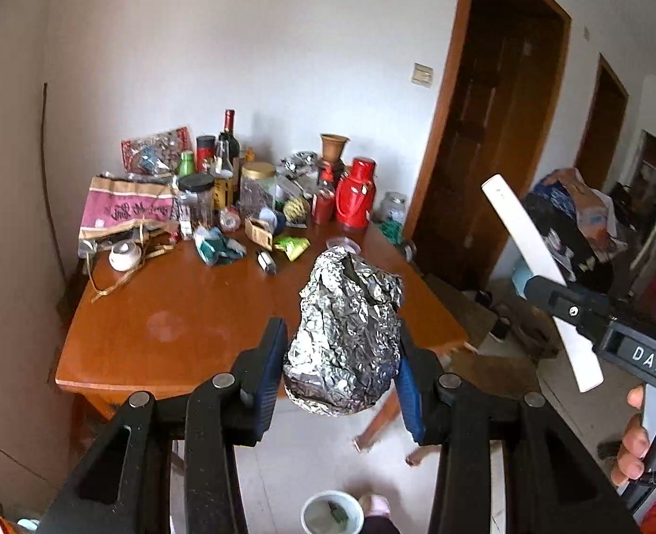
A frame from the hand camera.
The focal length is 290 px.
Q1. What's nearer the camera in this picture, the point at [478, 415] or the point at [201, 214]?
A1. the point at [478, 415]

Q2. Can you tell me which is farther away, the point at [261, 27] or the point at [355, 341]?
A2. the point at [261, 27]

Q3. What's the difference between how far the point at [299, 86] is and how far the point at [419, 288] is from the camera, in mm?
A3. 185 mm

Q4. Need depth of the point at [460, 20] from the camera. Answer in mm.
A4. 754 mm

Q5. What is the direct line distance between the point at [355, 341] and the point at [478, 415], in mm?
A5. 42 mm

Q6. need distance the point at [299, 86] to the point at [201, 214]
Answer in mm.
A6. 547 mm

